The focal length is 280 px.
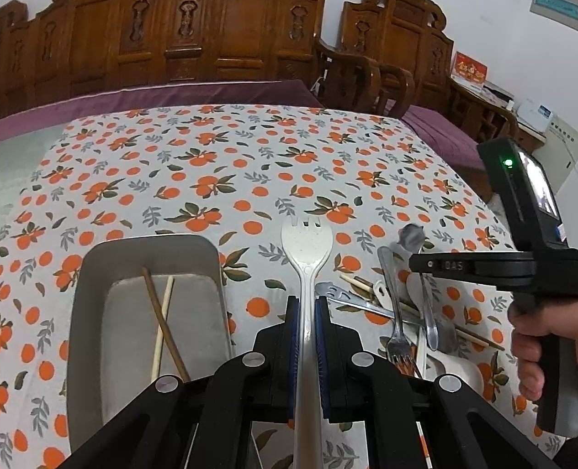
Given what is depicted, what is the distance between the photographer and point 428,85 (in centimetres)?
126.1

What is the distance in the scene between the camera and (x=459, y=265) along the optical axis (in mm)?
159

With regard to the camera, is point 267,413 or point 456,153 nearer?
point 267,413

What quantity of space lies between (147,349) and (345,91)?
908 millimetres

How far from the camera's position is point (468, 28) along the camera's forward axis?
1.078 metres

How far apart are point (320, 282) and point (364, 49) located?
1314mm

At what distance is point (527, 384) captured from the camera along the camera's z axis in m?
0.122

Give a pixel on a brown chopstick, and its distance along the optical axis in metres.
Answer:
(161, 321), 0.217 metres

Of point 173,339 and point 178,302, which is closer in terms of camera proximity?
point 173,339

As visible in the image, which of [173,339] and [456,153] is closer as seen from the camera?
[173,339]

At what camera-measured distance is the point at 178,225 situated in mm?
307

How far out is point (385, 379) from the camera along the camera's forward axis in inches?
2.52

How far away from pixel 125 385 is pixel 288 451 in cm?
13.7

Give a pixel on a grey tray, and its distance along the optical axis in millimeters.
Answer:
[83, 313], 174 millimeters

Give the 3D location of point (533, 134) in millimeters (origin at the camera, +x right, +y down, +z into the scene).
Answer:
(1377, -579, 1062)

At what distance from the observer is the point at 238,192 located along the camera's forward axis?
1.190 ft

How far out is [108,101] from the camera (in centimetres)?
82.0

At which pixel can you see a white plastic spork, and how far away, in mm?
(306, 239), 152 mm

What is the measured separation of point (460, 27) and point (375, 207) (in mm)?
1615

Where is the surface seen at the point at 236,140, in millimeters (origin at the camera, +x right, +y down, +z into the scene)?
(-92, -162, 463)
